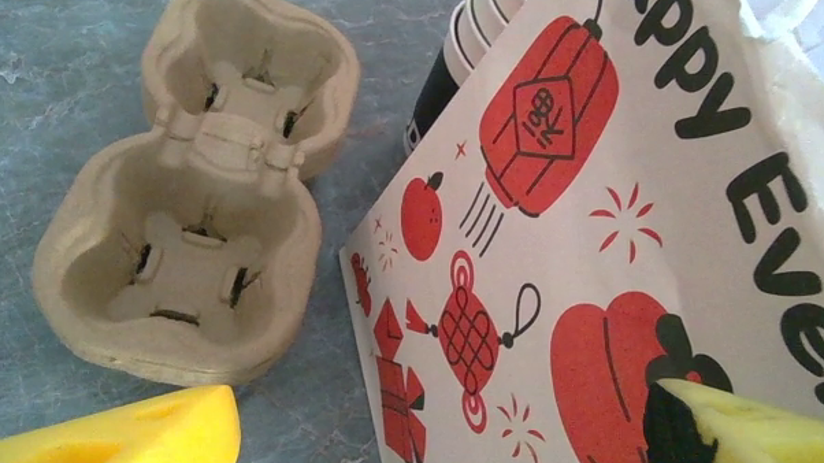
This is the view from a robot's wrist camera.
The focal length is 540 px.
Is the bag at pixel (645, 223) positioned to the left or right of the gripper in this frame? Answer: right
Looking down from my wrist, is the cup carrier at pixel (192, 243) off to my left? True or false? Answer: true
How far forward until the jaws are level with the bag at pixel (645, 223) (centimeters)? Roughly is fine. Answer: 5
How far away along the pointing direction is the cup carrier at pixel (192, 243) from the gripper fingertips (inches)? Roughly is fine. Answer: 6
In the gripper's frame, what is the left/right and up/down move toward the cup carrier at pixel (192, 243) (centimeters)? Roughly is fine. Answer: left by 12 / down by 6
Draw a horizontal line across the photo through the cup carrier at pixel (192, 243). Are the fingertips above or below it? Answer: below
